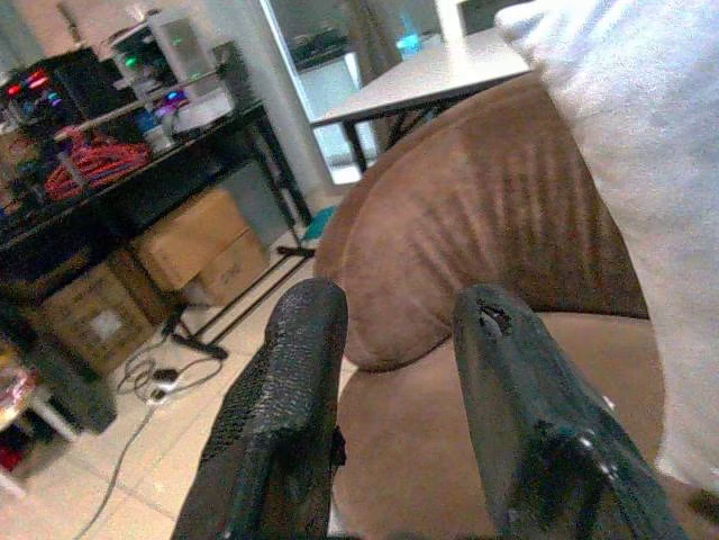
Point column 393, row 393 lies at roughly 756 mm from the camera.
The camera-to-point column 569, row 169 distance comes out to 698 mm.
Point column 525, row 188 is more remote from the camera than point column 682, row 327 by 398 mm.
